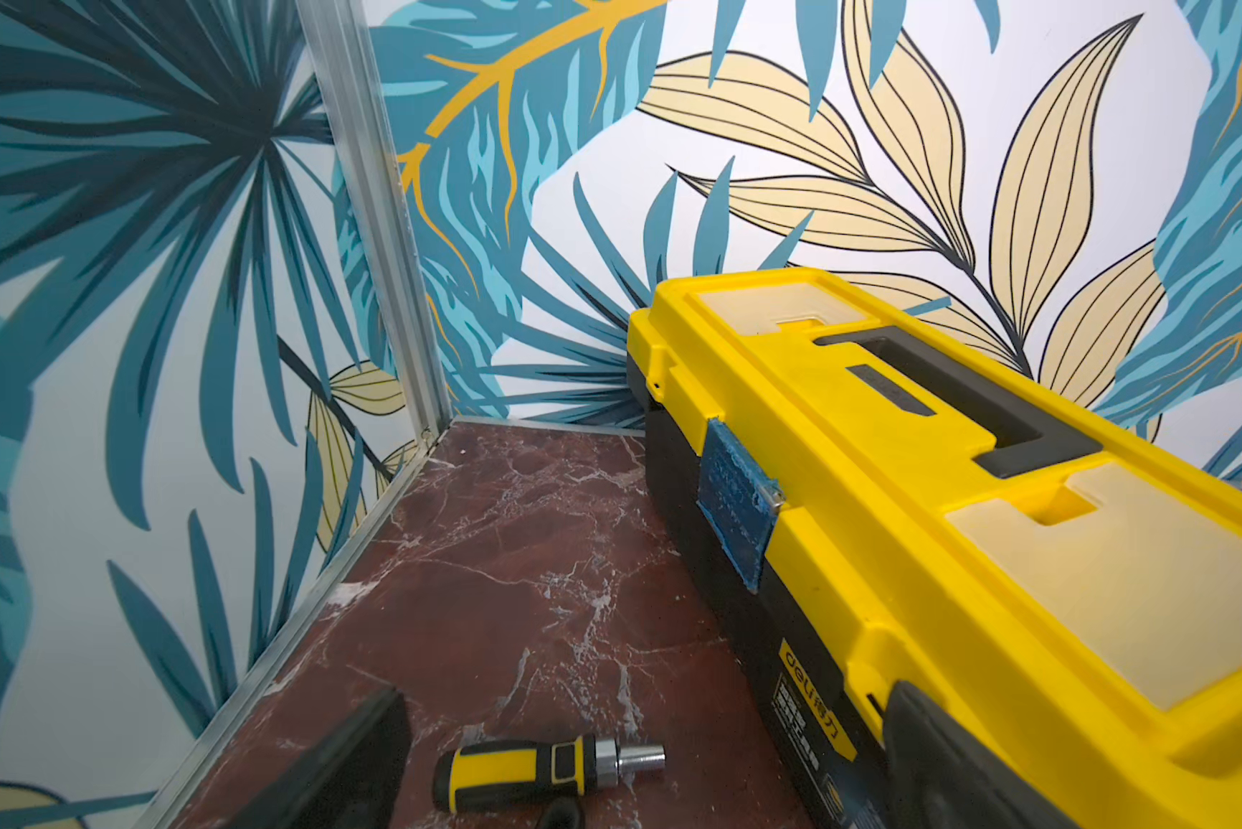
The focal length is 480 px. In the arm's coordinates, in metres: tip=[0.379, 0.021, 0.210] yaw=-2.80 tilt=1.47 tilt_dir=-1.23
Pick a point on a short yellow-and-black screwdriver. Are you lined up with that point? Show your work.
Short yellow-and-black screwdriver: pixel (548, 769)
Going straight down, the gripper lands: below the image
Error right in the image: about -0.036 m
Error up in the image: about 0.066 m
Image right, in the arm's axes = (cos(yaw), sin(yaw)) = (cos(-2.80), sin(-2.80)) = (-0.942, -0.335)
Image up, in the arm's axes = (-sin(yaw), cos(yaw)) = (0.335, -0.942)
Move = error right * image right + error up * image up = -0.036 * (-0.942, -0.335) + 0.066 * (0.335, -0.942) = (0.056, -0.050) m
Target = tip + move = (0.379, 0.021) + (0.056, -0.050) = (0.435, -0.029) m
Length of the move = sqrt(0.056^2 + (-0.050)^2) = 0.075 m
Lined up (within 0.02 m)? 0.075 >= 0.02, so no
